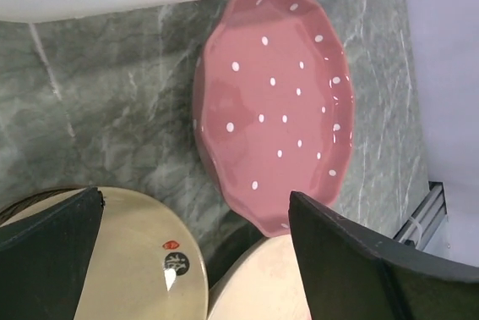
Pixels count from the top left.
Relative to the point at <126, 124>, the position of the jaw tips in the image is lower.
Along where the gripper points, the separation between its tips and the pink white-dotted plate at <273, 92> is 12.7 centimetres.
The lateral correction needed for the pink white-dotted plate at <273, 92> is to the right.
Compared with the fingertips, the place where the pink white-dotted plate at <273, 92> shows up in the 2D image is higher.
